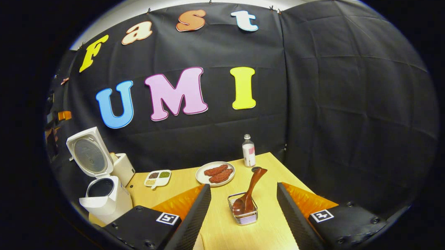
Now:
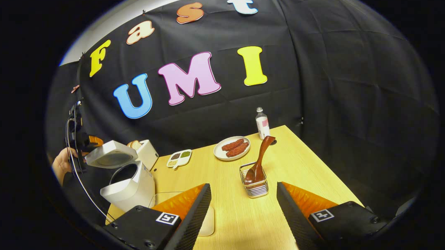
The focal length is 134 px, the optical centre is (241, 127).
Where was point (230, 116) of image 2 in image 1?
[214, 139]
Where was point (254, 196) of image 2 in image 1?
[243, 224]
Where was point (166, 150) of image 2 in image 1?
[144, 167]
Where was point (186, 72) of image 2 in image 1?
[174, 86]
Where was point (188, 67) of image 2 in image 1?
[177, 81]
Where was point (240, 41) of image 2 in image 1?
[234, 59]
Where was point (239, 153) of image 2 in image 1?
[223, 180]
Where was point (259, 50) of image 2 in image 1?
[252, 71]
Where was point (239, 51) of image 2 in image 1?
[231, 71]
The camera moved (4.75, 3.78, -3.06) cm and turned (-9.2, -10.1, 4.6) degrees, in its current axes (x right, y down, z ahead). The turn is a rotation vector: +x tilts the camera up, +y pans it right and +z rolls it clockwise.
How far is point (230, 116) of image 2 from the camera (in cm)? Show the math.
Same point in image 1: (214, 139)
Lens distortion: small
With the camera's turn undone = (214, 139) rotated by (9.2, 10.1, -4.6) degrees = (238, 119)
Shift in x = 238 - 230 = 8 px, too small to triangulate
Depth ~ 86.6 cm
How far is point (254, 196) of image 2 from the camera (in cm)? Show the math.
Same point in image 1: (243, 224)
Lens distortion: too large to triangulate
Depth ~ 37.4 cm
